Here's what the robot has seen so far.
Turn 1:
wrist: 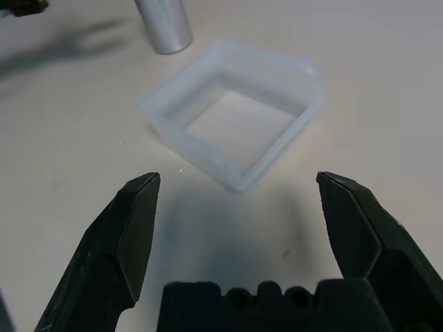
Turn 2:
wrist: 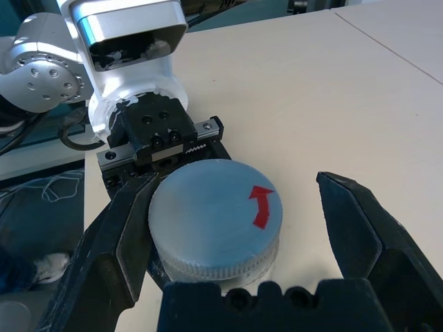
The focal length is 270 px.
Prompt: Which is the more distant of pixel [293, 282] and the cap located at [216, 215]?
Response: pixel [293, 282]

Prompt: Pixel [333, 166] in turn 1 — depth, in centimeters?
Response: 19.8

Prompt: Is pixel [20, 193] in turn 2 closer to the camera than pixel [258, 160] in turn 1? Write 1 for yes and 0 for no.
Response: 0

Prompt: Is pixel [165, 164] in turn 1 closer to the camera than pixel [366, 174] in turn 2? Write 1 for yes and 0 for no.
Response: 1

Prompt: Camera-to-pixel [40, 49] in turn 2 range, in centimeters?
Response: 20.3

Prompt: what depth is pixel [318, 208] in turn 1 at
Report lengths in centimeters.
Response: 18.1

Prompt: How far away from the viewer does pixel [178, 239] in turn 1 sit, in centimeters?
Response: 19.1

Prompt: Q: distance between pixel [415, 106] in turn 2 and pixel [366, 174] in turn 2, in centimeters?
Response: 19.5

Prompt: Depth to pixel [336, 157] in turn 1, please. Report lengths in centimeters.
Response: 20.3

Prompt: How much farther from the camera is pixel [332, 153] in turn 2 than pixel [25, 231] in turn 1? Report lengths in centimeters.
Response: 15.9

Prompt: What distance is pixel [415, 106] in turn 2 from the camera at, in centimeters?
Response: 45.0

